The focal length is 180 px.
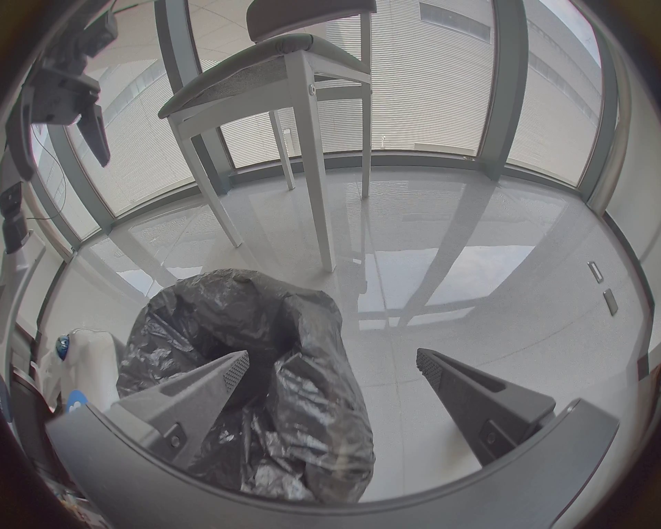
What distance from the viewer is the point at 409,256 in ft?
1.49

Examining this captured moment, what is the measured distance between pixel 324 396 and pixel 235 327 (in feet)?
0.36

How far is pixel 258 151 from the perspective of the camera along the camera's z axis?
0.81 meters

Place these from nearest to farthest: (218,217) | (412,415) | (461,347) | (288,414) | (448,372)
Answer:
(448,372) → (288,414) → (412,415) → (461,347) → (218,217)

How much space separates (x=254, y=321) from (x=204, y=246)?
593 mm

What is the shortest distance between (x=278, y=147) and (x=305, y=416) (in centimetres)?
77.3

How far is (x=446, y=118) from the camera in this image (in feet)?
2.11

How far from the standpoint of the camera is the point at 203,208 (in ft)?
2.52

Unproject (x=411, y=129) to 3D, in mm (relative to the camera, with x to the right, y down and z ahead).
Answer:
(412, -684, 720)

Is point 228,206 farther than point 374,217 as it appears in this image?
Yes

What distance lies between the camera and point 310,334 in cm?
11.6

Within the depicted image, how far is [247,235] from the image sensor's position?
1.900 ft

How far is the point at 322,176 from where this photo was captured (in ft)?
0.87

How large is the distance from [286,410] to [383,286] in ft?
1.18

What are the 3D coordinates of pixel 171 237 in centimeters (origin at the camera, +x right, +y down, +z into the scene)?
(-74.1, -12.8, 65.6)

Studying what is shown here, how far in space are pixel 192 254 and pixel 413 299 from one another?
28.86 inches

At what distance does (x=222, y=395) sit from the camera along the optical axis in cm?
6.0

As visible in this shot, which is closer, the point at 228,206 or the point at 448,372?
the point at 448,372

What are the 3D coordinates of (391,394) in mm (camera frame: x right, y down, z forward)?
(111, 232, 266)

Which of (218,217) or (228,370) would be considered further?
(218,217)

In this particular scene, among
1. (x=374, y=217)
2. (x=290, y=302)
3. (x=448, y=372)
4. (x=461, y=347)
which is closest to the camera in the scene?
(x=448, y=372)

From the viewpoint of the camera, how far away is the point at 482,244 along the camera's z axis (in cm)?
44.9

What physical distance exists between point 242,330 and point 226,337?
0.083ft
